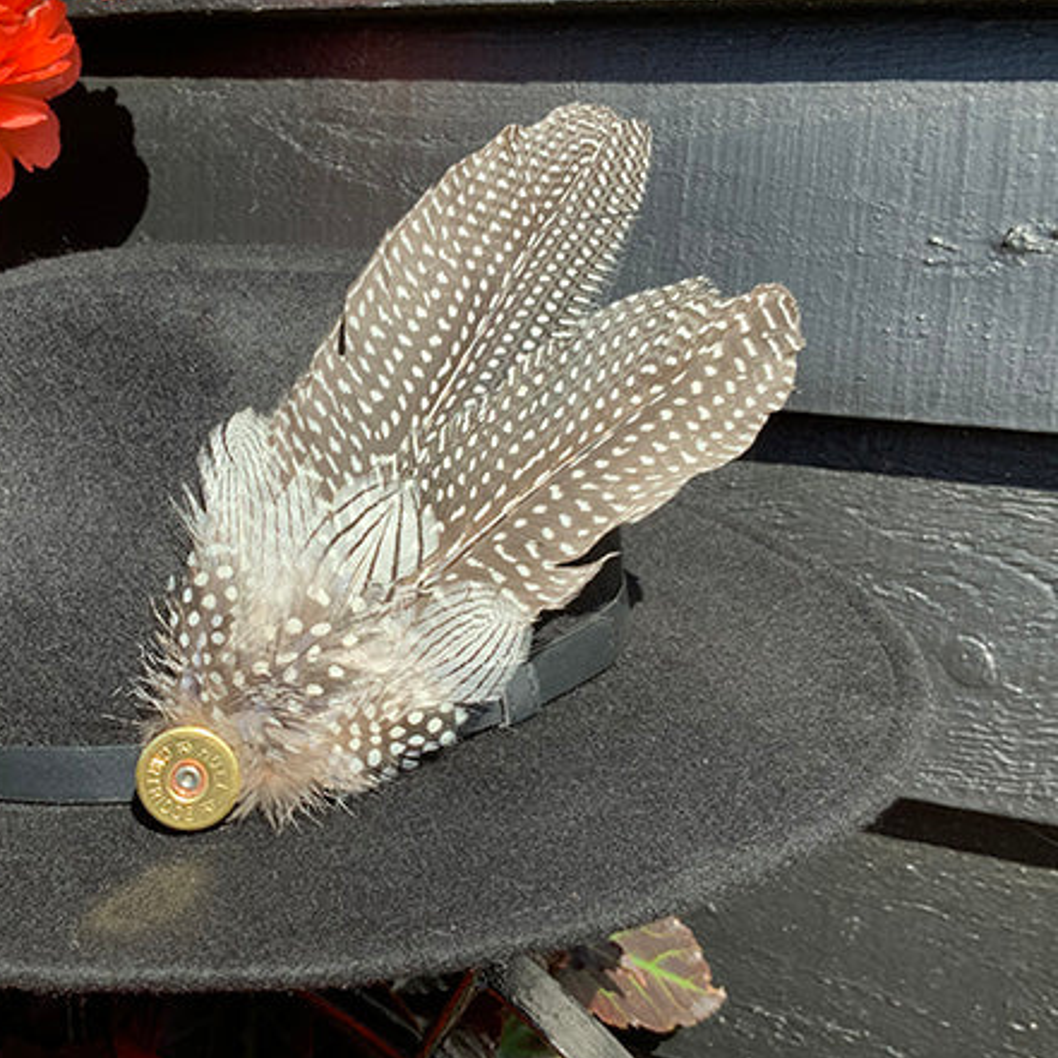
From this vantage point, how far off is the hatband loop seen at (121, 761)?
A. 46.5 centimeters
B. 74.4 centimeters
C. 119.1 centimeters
A
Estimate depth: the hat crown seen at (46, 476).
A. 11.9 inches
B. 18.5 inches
B
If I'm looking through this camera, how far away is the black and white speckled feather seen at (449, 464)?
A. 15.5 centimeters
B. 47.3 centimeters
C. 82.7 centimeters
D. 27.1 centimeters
B
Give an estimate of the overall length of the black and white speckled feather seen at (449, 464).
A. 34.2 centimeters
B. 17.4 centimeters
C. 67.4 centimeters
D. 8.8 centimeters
B
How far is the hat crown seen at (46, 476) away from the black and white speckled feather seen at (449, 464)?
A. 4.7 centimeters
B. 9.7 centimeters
B
